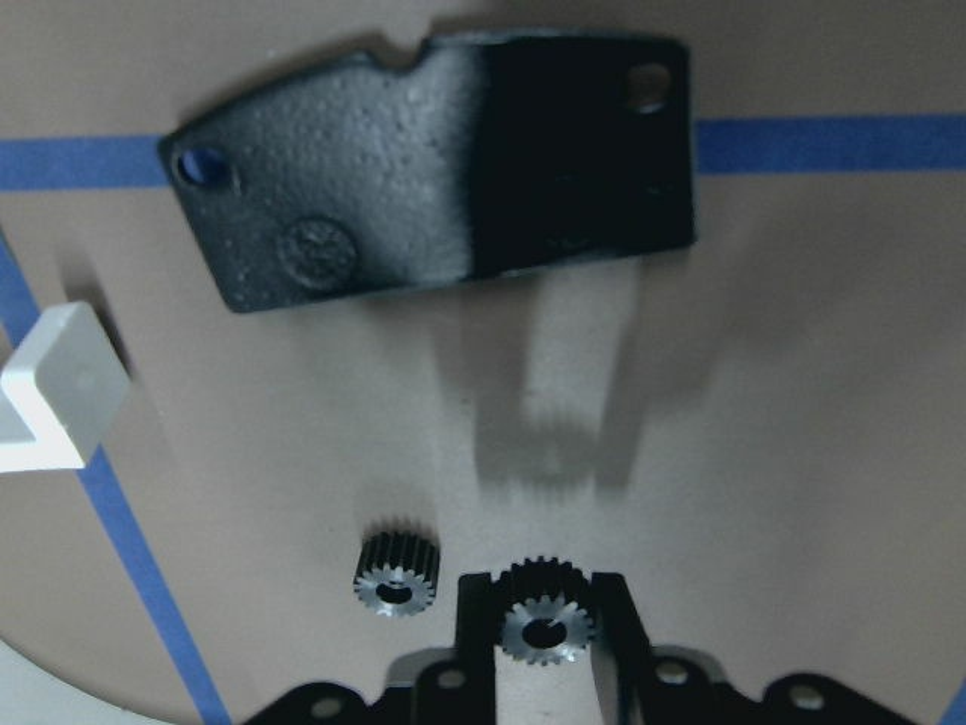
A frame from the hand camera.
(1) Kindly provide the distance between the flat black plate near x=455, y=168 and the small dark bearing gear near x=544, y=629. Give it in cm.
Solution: approximately 10 centimetres
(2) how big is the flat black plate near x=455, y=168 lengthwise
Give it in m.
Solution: approximately 0.09 metres
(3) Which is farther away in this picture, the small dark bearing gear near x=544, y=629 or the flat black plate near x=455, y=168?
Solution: the small dark bearing gear
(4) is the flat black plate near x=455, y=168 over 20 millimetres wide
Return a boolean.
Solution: true
